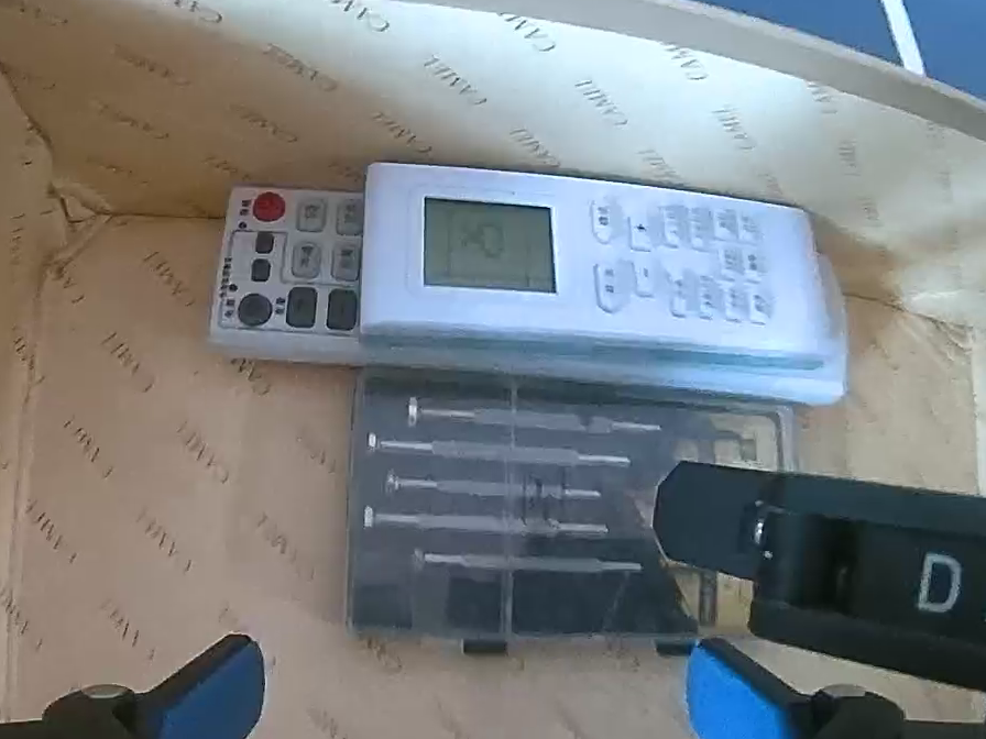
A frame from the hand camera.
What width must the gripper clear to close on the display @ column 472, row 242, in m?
0.031 m.
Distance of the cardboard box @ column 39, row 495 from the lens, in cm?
20.1 cm.
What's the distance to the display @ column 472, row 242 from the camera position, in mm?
187 mm.
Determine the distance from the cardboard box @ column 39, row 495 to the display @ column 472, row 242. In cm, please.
13.3 cm.
